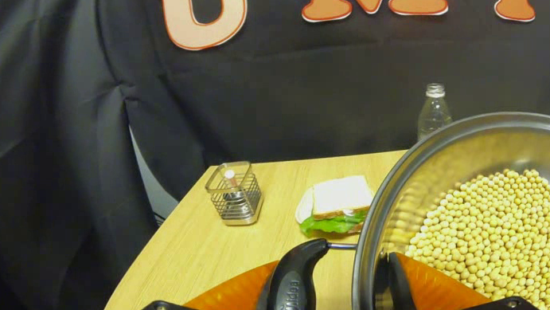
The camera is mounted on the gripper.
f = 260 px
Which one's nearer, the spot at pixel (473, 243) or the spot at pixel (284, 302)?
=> spot at pixel (284, 302)
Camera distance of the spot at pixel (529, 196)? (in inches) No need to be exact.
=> 5
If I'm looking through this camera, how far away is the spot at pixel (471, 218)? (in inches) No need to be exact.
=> 5
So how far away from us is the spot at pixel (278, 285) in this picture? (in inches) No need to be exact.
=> 4
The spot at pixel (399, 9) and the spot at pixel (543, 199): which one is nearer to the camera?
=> spot at pixel (543, 199)
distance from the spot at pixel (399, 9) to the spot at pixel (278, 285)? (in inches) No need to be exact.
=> 23
